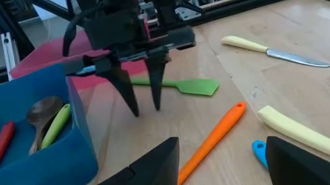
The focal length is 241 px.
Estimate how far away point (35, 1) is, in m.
0.521
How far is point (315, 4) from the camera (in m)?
0.554
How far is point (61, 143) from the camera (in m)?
0.223
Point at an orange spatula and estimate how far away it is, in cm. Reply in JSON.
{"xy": [212, 137], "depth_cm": 26.3}
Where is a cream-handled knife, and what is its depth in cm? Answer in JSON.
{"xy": [309, 142], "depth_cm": 22.9}
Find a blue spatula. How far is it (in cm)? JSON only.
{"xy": [258, 152], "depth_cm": 23.3}
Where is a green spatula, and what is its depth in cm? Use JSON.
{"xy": [182, 86], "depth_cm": 37.6}
